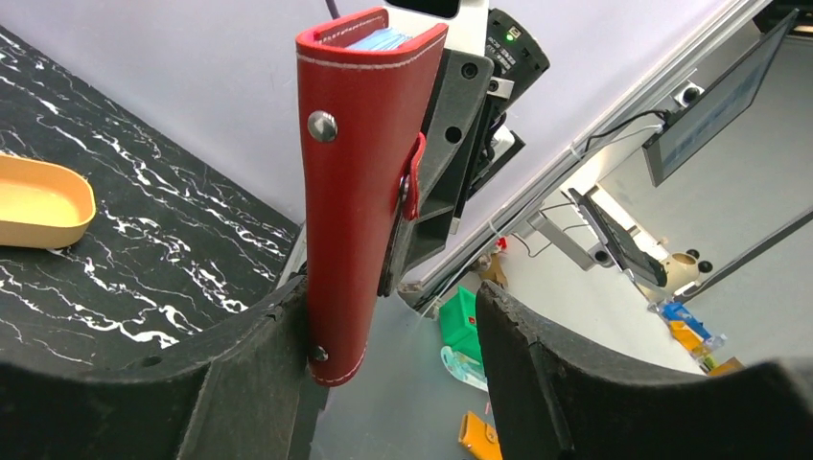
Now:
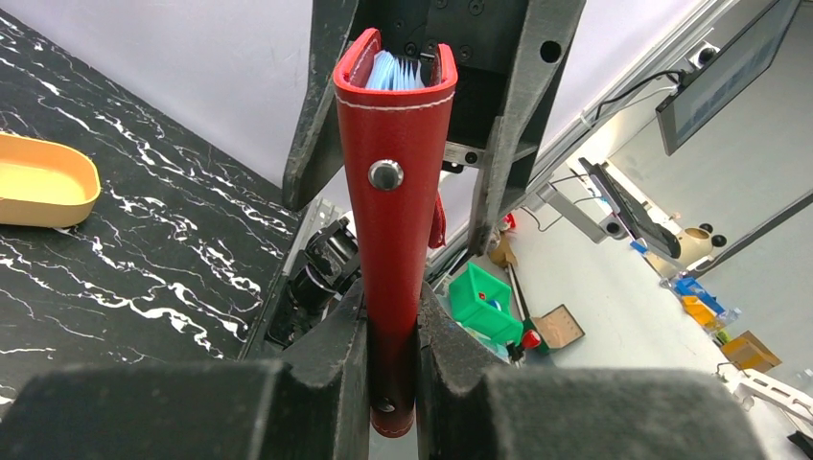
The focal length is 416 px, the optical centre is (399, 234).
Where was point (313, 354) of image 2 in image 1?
on the gripper
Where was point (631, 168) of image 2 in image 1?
[620, 192]
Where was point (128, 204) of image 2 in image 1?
[122, 225]
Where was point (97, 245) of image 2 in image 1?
[89, 267]
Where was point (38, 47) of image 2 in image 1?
[40, 66]
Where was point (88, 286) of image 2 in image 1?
[79, 308]
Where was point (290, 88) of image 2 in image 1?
[287, 112]
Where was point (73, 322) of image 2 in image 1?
[61, 346]
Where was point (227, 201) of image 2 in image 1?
[221, 222]
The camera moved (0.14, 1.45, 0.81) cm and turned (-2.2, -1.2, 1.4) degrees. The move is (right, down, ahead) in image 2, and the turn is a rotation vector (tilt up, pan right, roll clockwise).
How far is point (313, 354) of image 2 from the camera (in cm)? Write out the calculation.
In image 1: it moves with the camera, so can't triangulate
Depth ~ 7.8 cm
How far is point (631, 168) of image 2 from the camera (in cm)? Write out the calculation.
In image 1: (620, 192)
Lens distortion: small
With the camera's turn undone = (620, 192) rotated by (2.2, 1.2, -1.4) degrees = (631, 170)
Parallax in y = 170 - 168 = 2 px, too small to triangulate
Depth ~ 346.1 cm
